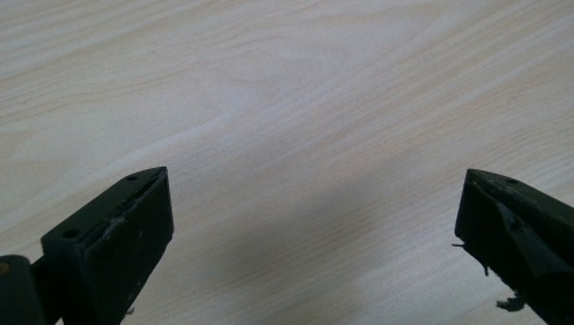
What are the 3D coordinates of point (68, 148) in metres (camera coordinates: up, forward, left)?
(0.006, 0.132, 0.099)

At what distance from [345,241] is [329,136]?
0.048m

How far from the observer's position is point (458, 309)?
122 millimetres

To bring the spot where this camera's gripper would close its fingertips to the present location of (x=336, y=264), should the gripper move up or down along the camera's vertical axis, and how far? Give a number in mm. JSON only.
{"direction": "down", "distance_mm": 37}

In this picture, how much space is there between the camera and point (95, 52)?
142 mm

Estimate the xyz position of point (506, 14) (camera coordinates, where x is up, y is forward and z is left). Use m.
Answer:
(0.077, 0.152, -0.116)

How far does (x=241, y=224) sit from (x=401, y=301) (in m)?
0.075

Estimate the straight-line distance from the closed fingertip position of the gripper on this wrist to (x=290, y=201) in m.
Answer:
0.022

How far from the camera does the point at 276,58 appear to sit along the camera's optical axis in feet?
0.470

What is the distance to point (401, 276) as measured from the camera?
4.89 inches

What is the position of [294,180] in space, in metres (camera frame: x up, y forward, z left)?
(-0.008, 0.131, -0.004)

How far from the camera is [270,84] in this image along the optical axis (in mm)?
140

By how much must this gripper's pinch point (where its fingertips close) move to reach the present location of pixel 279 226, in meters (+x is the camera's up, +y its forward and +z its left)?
(-0.021, 0.015, 0.013)

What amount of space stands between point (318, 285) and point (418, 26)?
0.445 ft

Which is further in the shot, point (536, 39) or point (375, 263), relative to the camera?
point (536, 39)

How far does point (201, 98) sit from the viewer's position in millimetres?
138

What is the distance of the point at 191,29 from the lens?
0.146 meters

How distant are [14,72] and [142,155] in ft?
0.249

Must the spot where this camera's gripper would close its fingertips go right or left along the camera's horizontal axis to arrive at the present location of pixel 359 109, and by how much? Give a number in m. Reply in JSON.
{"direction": "right", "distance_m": 0.024}

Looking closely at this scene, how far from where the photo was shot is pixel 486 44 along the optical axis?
0.148 meters

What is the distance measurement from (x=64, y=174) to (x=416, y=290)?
16.2 centimetres

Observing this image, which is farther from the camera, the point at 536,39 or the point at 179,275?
the point at 536,39

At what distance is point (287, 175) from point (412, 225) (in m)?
0.059

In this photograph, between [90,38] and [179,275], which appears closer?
[179,275]

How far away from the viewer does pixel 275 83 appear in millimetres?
141
